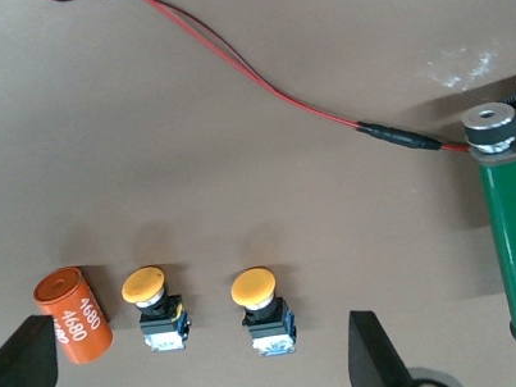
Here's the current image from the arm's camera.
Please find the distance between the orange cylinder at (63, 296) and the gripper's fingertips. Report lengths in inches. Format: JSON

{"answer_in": 12.3}

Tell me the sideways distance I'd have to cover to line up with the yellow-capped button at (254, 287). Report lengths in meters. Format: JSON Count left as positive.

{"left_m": -0.024}

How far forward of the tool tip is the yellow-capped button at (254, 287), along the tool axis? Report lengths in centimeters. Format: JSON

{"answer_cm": 24.4}

